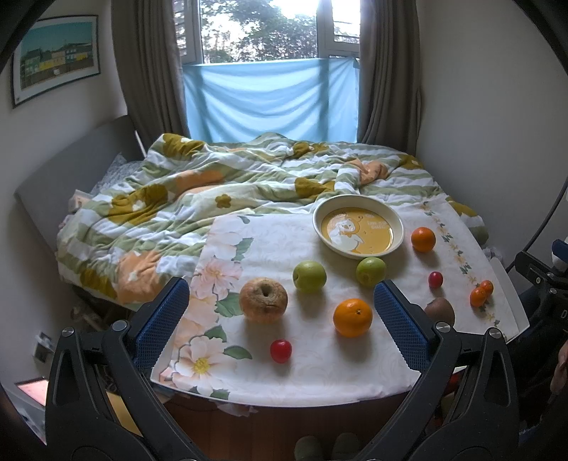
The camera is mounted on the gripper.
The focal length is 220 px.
> Pick the farther one: pixel [194, 288] or pixel [216, 164].
pixel [216, 164]
> Less than 300 cm from the camera: is that where pixel [201, 44] is? Write 1 for yes and 0 for no.
1
> What distance separates pixel [427, 275] from the camera?
34.9 cm
> Roughly how far is pixel [180, 131] from pixel [194, 288] in the actual scene?
141.8 cm
> Depth reading at pixel [112, 104]?
107.9 cm
> which one closer to camera, pixel [180, 131] or pixel [114, 278]?
pixel [114, 278]
